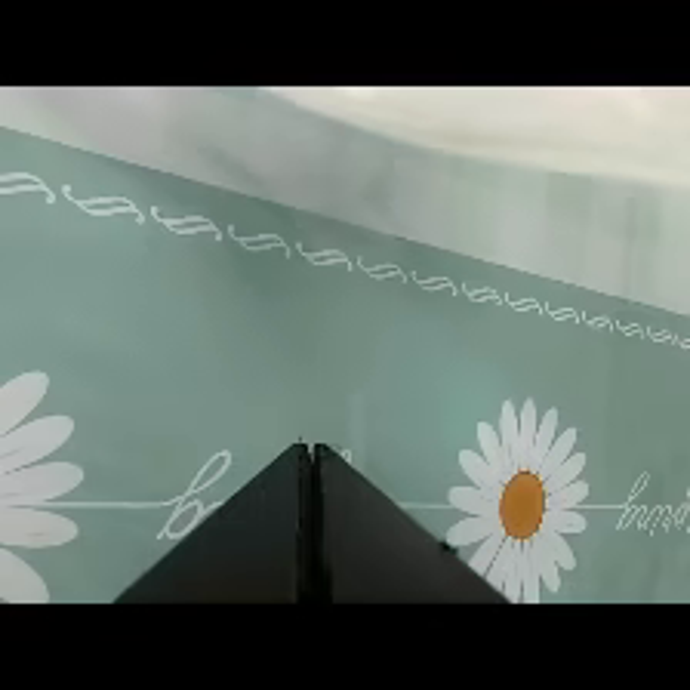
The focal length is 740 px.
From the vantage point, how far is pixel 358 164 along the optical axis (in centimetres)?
35.6

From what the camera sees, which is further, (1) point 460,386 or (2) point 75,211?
(1) point 460,386

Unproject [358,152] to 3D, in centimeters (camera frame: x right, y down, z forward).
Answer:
(1.8, -9.8, 35.5)

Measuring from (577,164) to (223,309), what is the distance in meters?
0.26

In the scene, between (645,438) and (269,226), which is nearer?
(269,226)

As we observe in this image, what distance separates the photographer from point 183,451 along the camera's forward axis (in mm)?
308

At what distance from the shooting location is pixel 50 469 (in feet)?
0.91

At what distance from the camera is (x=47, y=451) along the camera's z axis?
0.28 metres

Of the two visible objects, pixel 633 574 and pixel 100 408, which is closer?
pixel 100 408

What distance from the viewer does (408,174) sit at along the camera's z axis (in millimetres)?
373

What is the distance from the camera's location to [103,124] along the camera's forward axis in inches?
11.25

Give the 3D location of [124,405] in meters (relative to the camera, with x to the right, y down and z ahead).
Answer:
(-0.078, 0.019, 0.293)

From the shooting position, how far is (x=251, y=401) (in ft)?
1.07

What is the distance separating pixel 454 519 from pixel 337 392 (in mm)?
104

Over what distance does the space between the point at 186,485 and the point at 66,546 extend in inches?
2.07

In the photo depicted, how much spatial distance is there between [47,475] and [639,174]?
407mm

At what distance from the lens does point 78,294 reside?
28.2 cm

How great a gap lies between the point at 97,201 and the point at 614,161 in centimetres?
33.4

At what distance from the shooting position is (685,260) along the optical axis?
0.52 metres

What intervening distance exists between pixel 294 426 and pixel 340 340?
0.155 feet

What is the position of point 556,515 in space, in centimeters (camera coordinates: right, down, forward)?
(14.0, 9.5, 44.3)
